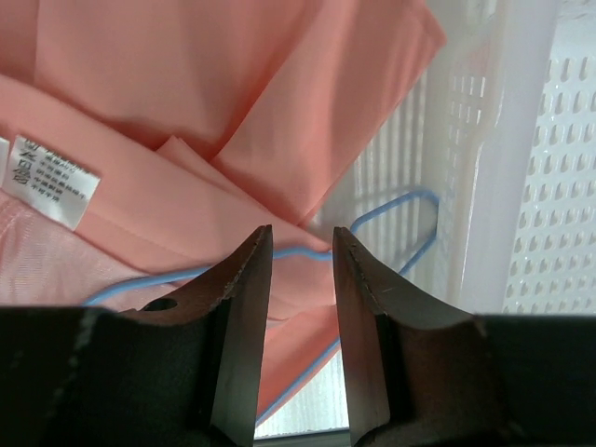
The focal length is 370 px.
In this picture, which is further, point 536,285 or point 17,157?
point 536,285

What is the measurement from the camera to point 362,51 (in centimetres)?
17.1

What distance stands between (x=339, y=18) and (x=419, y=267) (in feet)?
0.479

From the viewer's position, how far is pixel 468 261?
0.222 meters

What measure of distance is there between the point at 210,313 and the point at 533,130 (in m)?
0.204

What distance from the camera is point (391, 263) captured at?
0.738ft

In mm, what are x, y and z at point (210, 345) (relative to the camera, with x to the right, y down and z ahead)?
(-17, 22, 68)

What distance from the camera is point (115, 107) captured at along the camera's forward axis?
0.167 m

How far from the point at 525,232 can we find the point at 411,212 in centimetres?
7.0

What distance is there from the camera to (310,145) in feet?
0.607

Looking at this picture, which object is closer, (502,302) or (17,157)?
(17,157)

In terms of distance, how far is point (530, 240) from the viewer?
0.218 metres

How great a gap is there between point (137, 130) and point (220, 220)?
2.30 inches

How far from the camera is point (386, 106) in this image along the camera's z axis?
0.183 m

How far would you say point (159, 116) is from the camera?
175 millimetres

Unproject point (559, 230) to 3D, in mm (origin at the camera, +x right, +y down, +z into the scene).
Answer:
(155, 3, 217)

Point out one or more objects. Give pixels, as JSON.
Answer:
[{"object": "hanger", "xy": [400, 199]}]
